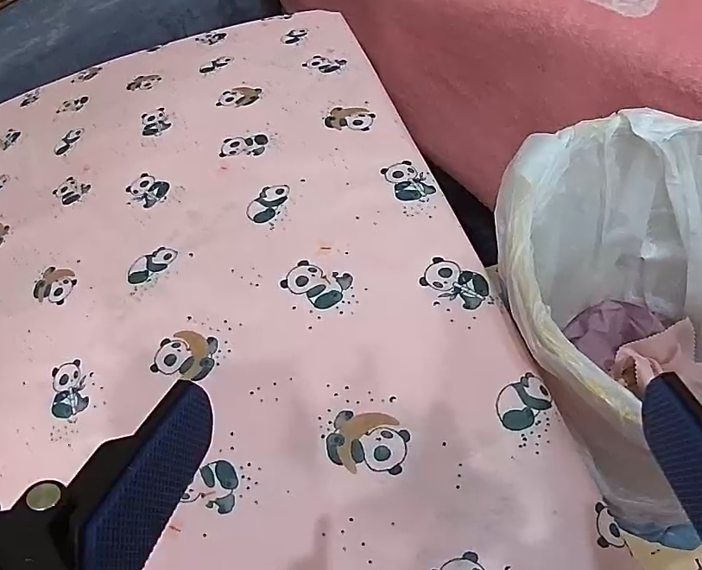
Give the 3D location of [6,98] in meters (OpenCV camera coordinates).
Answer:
(-0.461, -0.223, 0.558)

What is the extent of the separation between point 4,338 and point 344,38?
36.5 cm

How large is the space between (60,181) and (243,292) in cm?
20.4

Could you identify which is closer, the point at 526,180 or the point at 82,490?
the point at 82,490

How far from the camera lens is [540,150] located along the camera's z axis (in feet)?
0.918

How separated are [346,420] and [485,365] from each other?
0.214 feet

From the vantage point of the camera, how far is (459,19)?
16.98 inches

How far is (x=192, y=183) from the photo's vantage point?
33.4cm

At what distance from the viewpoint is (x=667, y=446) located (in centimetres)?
9.0

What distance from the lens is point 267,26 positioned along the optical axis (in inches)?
18.71

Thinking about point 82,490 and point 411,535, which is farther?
point 411,535

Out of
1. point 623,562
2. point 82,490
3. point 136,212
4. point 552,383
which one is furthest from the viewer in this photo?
point 136,212

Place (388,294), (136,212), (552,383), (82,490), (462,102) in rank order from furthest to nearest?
1. (462,102)
2. (136,212)
3. (388,294)
4. (552,383)
5. (82,490)

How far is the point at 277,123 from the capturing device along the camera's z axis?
0.362 meters

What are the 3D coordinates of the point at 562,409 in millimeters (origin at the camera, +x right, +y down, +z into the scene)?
(93, 58, 221)

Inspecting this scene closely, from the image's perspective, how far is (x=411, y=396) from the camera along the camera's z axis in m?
0.226

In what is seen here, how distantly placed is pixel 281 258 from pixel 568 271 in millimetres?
222

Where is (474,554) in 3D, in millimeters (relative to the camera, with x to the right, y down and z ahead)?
(43, 104, 181)

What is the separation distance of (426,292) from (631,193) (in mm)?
185

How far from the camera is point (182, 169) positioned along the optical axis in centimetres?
34.5

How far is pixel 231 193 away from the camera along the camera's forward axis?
32.3cm

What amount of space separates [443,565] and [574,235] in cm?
25.4

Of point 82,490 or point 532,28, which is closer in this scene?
point 82,490
